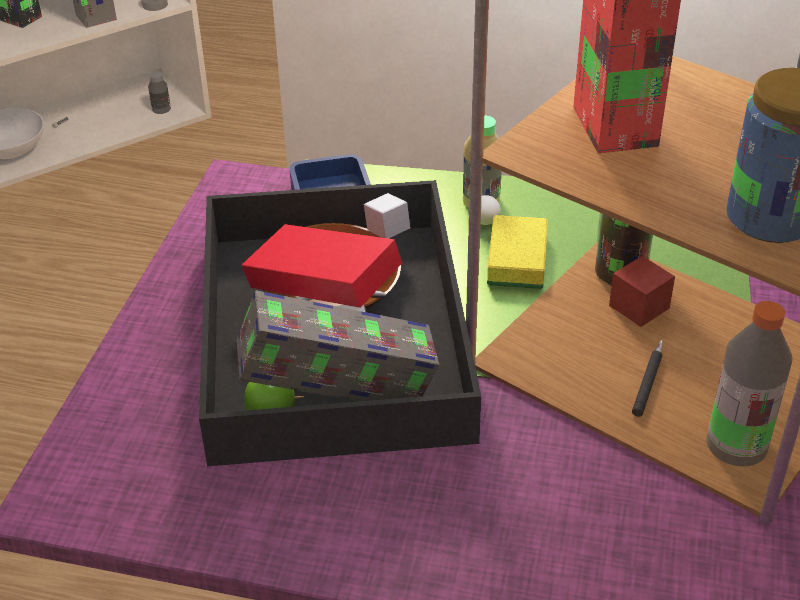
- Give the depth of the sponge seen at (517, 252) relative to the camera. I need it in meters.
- roughly 1.6 meters
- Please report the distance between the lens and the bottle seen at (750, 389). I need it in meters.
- roughly 1.2 meters
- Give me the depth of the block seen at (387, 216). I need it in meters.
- roughly 1.5 meters
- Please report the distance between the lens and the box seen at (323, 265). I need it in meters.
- roughly 1.4 meters
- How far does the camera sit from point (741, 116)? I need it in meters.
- roughly 1.3 meters
